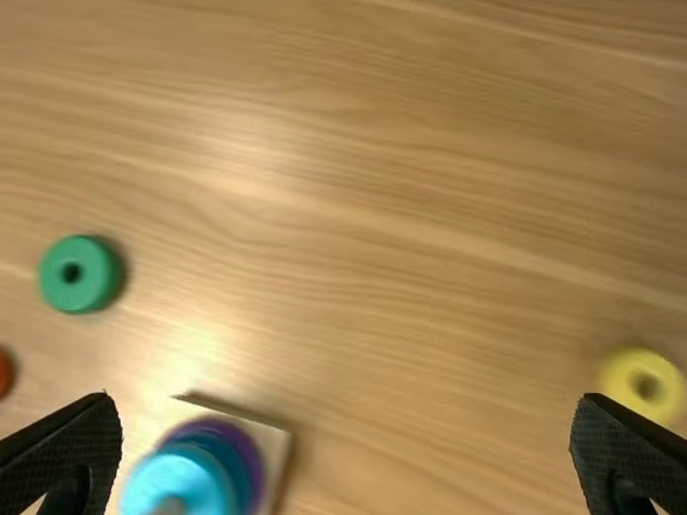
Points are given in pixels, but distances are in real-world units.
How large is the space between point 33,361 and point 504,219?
362 millimetres

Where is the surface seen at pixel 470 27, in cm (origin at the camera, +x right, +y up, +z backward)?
(9.7, 17.7, -35.7)

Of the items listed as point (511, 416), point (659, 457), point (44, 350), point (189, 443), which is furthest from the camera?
point (44, 350)

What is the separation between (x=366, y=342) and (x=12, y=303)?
0.271 meters

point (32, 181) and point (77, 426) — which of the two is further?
point (32, 181)

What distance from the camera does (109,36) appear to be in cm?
38.1

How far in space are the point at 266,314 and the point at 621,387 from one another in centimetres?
23.9

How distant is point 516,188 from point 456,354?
4.96 inches

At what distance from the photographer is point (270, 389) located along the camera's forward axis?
0.335m

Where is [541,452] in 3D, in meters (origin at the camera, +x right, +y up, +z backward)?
(0.132, -0.130, -0.316)

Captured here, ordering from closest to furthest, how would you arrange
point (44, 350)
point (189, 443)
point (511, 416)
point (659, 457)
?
point (659, 457)
point (189, 443)
point (511, 416)
point (44, 350)

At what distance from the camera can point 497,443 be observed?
0.319 m

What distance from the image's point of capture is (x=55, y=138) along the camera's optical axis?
1.225 feet

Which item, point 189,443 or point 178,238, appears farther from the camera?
point 178,238

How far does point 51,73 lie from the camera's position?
38.1 centimetres

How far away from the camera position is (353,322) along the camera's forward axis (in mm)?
337

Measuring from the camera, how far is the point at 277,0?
373 mm

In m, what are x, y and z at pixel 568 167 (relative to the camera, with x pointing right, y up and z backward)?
(0.162, 0.065, -0.338)

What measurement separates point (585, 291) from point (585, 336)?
31 millimetres

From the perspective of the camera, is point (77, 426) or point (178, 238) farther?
point (178, 238)

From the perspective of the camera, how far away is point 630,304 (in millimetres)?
324

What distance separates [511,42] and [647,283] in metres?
0.201

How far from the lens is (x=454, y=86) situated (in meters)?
0.352
